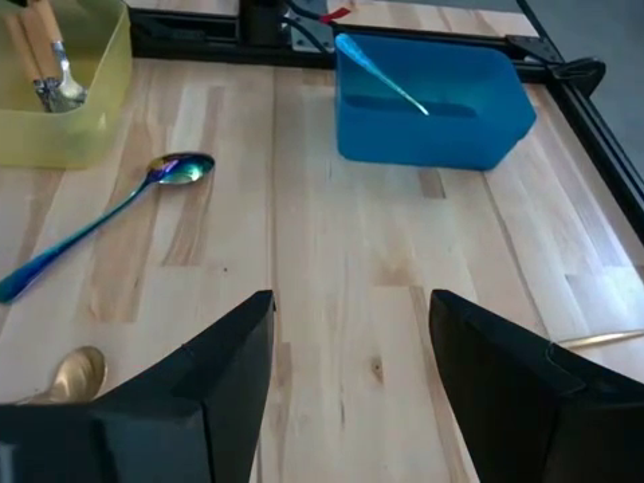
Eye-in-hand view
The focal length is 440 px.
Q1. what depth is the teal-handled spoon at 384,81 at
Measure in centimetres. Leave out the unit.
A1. 44.8

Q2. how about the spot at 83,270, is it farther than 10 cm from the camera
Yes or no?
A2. yes

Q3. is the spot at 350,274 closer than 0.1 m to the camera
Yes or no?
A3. no

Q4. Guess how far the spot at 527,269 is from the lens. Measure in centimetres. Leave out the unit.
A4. 37.9

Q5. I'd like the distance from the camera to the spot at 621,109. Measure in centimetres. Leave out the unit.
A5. 207.7

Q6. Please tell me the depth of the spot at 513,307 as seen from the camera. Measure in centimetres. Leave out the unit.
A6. 35.4

